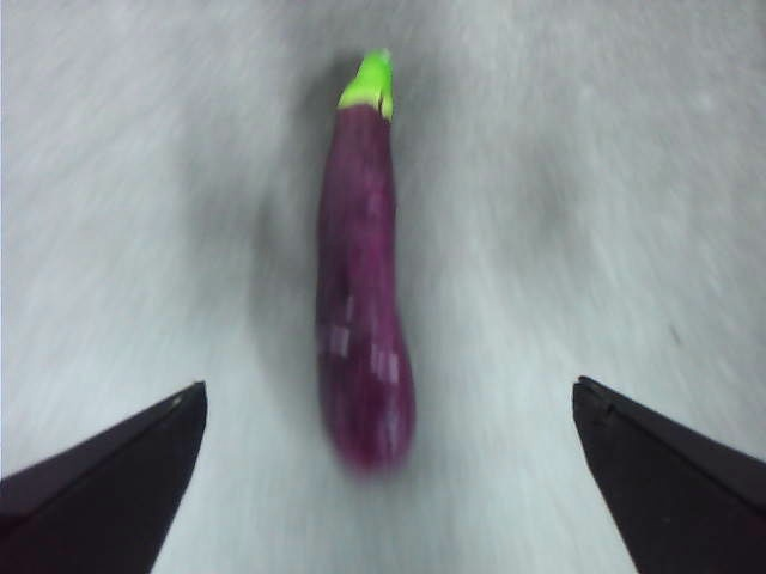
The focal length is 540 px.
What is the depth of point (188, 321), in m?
0.248
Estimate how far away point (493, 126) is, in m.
0.256
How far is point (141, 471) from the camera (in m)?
0.101
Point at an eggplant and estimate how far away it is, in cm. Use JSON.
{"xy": [363, 359], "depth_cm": 20.6}
